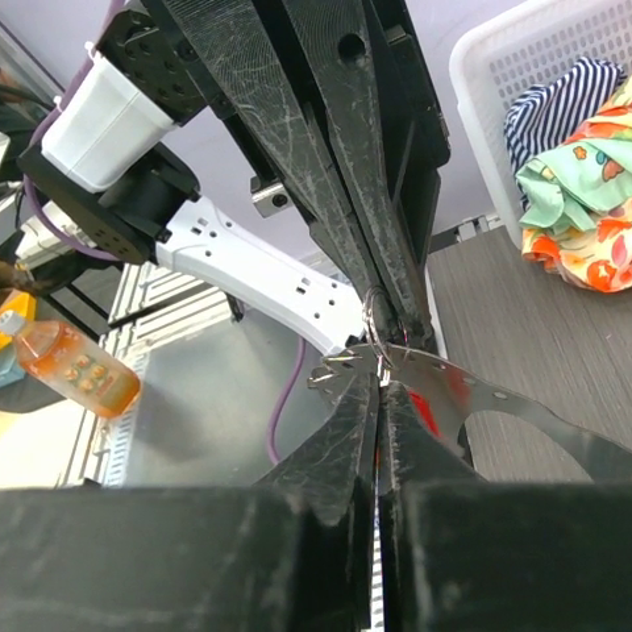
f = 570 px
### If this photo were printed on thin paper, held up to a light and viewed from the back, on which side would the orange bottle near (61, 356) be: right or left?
right

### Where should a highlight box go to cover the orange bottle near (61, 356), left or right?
left

